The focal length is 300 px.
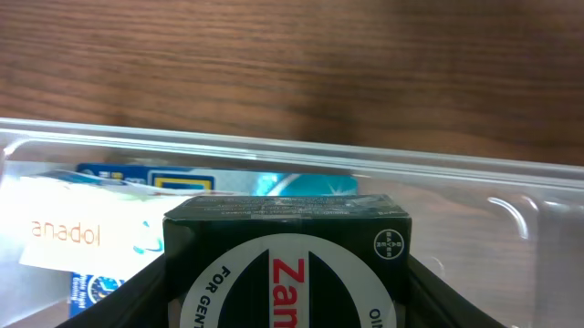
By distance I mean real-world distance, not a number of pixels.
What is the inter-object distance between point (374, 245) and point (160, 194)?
0.118 metres

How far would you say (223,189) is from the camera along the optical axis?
172mm

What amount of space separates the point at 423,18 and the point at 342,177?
12.0 centimetres

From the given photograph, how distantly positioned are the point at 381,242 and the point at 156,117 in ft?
0.621

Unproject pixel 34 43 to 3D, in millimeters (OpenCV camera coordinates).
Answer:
(-194, -91, 223)

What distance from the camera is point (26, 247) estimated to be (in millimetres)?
157

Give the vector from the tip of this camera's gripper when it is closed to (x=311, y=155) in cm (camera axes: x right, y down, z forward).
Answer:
(1.5, -4.0, 10.3)

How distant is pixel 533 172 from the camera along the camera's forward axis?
0.182m

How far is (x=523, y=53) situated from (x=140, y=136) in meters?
0.261

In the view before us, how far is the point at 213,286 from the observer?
73 mm

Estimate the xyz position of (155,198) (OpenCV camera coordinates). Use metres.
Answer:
(-0.067, 0.018, 0.148)

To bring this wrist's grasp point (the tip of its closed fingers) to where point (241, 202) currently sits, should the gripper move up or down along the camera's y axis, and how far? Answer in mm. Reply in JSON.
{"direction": "up", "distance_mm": 23}

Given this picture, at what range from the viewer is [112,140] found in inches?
8.41

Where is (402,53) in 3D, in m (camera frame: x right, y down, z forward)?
(0.074, -0.072, 0.193)

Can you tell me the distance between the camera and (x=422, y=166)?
0.621ft

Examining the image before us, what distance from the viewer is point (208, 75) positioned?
0.207m

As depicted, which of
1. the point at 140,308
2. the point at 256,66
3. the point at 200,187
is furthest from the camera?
the point at 256,66

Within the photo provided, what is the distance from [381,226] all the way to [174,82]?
0.188 metres

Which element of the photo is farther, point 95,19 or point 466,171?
point 95,19

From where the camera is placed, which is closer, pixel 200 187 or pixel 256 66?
pixel 200 187

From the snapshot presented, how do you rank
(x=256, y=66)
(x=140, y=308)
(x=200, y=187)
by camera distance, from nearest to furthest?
(x=140, y=308)
(x=200, y=187)
(x=256, y=66)

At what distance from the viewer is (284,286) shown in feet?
0.235

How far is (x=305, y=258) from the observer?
0.071 metres

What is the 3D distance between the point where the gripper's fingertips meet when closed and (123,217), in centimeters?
9.6

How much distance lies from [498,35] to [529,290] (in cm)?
16.1

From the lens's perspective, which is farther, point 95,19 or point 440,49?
point 95,19

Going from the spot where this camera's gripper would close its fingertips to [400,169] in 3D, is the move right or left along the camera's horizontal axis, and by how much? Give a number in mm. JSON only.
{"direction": "right", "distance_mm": 72}
